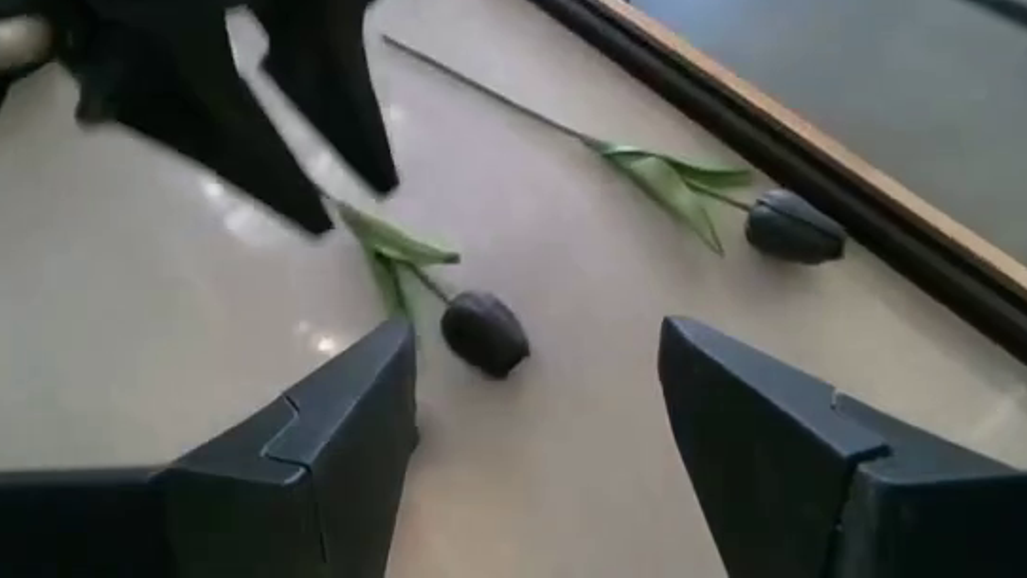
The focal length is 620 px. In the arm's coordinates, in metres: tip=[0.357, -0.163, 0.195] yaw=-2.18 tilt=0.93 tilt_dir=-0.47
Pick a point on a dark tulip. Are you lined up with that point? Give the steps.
Dark tulip: at (482, 332)
Where the gripper would land, going straight down: (595, 510)
Gap right in the picture ≈ -0.047 m
Gap up in the picture ≈ 0.076 m
Picture right, in the arm's axes = (cos(yaw), sin(yaw)) = (cos(-2.18), sin(-2.18)) = (-0.572, -0.820)
Picture up, in the arm's axes = (-sin(yaw), cos(yaw)) = (0.820, -0.572)
Move = gap right × picture right + gap up × picture up = -0.047 × (-0.572, -0.820) + 0.076 × (0.820, -0.572) = (0.089, -0.005) m
Goal = tip + move = (0.357, -0.163) + (0.089, -0.005) = (0.446, -0.168) m
Length of the move = √(0.089² + (-0.005)²) = 0.089 m
Lined up (within 0.02 m)? 0.089 ≥ 0.02, so no
